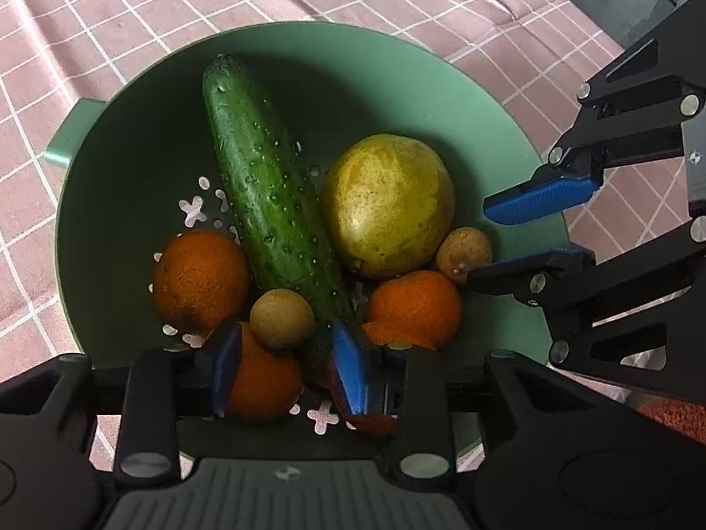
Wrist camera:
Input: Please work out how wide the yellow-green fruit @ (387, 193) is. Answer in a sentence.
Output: From the image, the width of the yellow-green fruit @ (387, 193) is estimated at 0.060 metres.
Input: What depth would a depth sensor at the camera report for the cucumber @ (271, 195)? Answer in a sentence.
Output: The photo places the cucumber @ (271, 195) at a depth of 0.193 metres.
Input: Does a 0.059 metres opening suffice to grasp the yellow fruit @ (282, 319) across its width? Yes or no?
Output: yes
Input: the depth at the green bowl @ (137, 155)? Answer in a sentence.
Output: The green bowl @ (137, 155) is at a depth of 0.202 metres.
